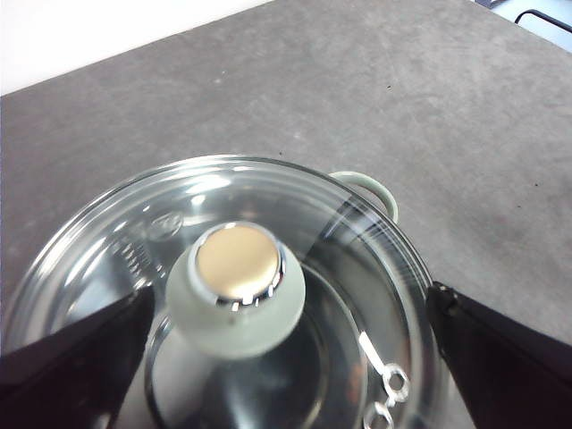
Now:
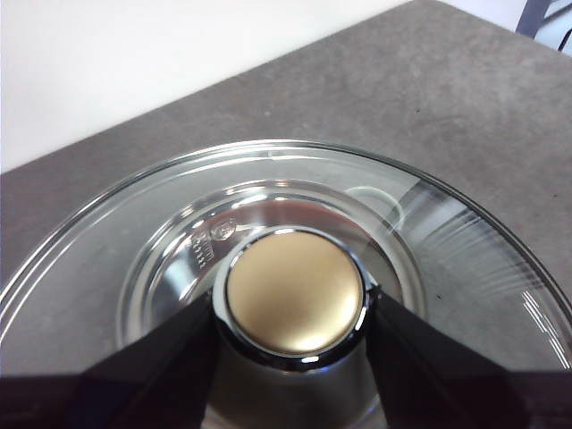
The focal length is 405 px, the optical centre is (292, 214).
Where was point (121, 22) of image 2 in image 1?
out of view
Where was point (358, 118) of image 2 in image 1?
[324, 92]
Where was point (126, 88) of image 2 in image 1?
[38, 41]
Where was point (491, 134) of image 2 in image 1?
[467, 116]
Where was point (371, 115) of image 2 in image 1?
[338, 89]
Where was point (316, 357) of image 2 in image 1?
moved
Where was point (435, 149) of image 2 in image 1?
[410, 131]
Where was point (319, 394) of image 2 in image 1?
moved
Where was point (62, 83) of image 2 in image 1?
out of view
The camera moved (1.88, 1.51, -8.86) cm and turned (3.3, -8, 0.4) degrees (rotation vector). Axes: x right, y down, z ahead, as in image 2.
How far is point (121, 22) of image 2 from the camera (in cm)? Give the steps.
Match in image 1: out of view, so can't triangulate
Depth by eye ≈ 59.1 cm
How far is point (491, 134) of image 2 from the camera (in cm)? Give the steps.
Match in image 1: (467, 116)
Lens distortion: small
With the camera's turn undone = (467, 116) rotated by (-3.3, 8, -0.4) degrees = (535, 133)
Disparity in x = 535 - 491 = 44 px
Pixels from centre = 535 - 292 = 243 px
Depth = (focal length × move right - pixels from centre × move ahead) / disparity = (405 × 1.88 - 243 × (-8.86)) / 44 = (761.4 - (-2152.98)) / 44 = 2914.38 / 44 = 66.2 cm
